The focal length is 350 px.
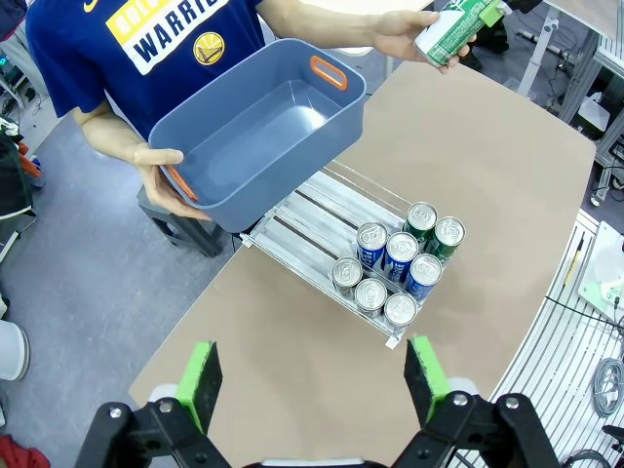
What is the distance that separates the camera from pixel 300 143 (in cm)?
42.6

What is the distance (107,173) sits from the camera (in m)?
2.058

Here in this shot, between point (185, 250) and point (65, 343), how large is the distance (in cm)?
95.9

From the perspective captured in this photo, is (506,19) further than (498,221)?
Yes

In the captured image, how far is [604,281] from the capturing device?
696 millimetres

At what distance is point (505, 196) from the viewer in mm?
703

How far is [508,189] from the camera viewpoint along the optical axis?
27.85 inches

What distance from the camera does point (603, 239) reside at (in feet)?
2.435

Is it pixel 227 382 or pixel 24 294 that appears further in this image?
pixel 24 294

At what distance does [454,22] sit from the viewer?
0.347m

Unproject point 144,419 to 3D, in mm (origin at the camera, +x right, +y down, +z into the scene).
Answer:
(-51, 55, 87)

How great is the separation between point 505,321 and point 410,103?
56.4cm

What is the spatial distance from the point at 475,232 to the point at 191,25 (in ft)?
2.219

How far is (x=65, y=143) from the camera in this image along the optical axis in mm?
2277

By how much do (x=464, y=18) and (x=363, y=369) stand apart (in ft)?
1.942

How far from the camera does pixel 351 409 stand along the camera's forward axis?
0.598 meters

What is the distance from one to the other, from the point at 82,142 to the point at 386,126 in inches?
97.28

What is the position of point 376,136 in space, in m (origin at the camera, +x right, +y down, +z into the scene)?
(0.151, -0.236, 0.799)

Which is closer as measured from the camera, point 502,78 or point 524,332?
point 524,332

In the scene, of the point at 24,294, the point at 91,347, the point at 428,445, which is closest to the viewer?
the point at 428,445

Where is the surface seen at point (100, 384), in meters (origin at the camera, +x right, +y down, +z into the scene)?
(-1.129, 0.787, 1.515)

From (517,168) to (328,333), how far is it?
1.887 ft

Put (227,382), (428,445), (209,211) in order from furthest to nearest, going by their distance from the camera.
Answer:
(227,382), (209,211), (428,445)
